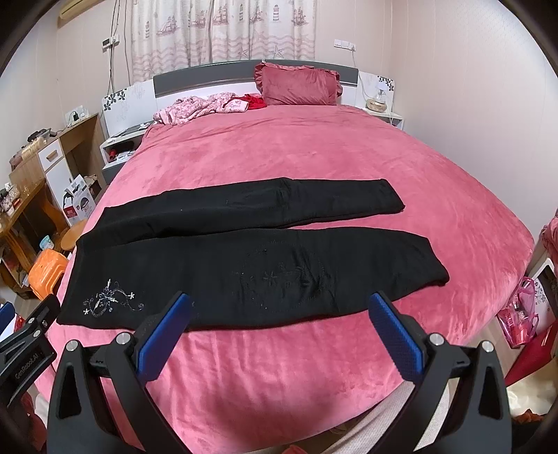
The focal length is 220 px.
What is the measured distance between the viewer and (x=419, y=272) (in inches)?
12.97

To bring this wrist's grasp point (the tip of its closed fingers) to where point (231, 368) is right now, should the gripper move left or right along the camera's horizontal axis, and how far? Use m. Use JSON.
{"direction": "left", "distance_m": 0.065}

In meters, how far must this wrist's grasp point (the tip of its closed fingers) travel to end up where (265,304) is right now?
0.181

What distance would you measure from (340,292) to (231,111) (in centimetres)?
141.6

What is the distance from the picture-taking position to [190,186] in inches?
21.04

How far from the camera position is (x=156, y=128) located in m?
1.141

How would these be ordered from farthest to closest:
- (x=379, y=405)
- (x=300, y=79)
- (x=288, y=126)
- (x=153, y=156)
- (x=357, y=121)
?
(x=300, y=79)
(x=357, y=121)
(x=288, y=126)
(x=153, y=156)
(x=379, y=405)

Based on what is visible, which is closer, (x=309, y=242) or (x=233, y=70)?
(x=309, y=242)

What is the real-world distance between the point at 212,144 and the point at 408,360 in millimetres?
886

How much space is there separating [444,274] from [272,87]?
1741 mm

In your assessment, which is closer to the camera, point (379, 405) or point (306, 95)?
point (379, 405)

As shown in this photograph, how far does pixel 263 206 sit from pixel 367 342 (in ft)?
1.030

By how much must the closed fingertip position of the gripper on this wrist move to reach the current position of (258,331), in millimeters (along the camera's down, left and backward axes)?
(100, 30, -149)

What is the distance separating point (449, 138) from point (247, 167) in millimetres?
1790

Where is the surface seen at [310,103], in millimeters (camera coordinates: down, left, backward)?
(-1099, -259, -1557)

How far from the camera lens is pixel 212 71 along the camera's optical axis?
1335 millimetres

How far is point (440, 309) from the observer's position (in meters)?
0.285

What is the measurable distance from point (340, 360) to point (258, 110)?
4.957ft

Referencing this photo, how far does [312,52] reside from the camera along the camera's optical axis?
141.5cm

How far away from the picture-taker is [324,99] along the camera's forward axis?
1560 mm

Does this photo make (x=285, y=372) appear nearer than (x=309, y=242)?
Yes

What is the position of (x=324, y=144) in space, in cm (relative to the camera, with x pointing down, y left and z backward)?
(-35.2, -17.6, -77.6)

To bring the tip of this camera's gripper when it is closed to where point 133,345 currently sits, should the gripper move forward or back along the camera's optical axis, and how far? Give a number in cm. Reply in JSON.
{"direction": "back", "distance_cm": 6.7}

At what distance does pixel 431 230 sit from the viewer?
1.388 feet

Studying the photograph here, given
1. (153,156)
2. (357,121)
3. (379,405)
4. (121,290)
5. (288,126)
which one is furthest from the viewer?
(357,121)

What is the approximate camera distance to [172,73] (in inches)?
48.75

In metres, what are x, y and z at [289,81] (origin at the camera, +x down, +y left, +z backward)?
(-1.247, -0.078, -1.439)
